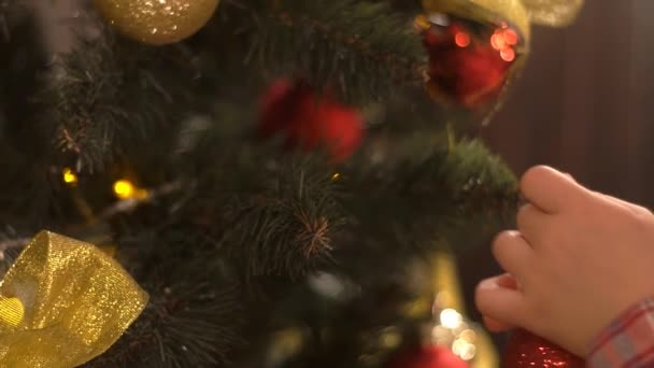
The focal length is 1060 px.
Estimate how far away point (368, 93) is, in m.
0.563
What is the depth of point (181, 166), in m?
0.725
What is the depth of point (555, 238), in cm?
52.1
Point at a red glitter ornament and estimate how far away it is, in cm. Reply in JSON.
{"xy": [468, 59], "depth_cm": 56.8}
